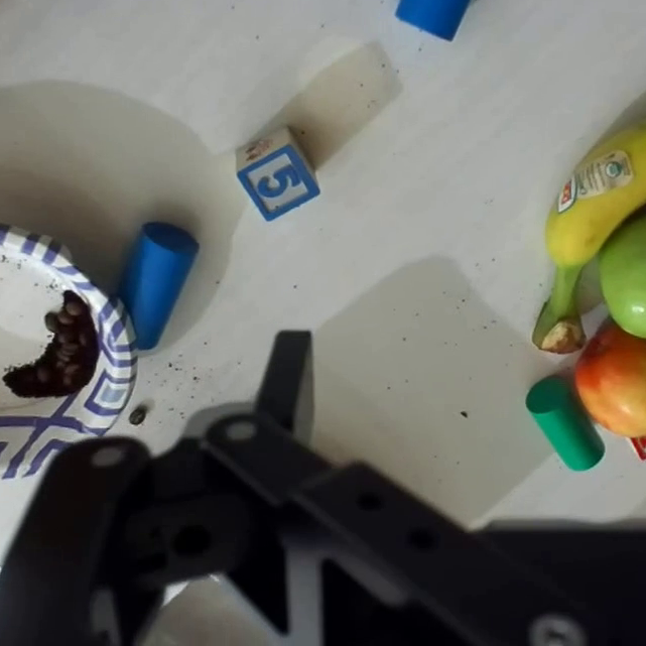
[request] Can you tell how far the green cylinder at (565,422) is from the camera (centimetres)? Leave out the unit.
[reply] 45.5
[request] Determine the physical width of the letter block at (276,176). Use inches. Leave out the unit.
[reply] 1.2
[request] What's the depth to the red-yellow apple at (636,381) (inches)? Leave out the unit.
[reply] 15.8
